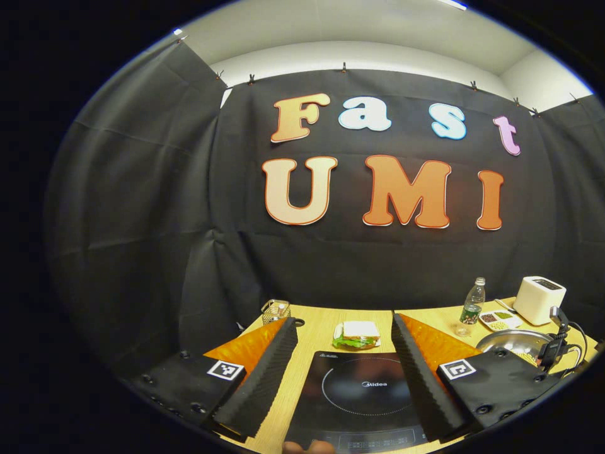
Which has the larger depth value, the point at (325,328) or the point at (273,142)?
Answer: That's the point at (273,142).
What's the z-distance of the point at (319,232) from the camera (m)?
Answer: It's 0.756 metres away.
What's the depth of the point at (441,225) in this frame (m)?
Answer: Approximately 0.624 metres.
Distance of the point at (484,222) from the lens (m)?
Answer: Around 0.568 metres.
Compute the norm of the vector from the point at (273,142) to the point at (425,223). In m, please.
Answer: 0.722 metres or so.
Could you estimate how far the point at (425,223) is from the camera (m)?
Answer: About 0.639 metres.
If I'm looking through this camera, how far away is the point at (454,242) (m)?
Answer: 0.614 metres from the camera.
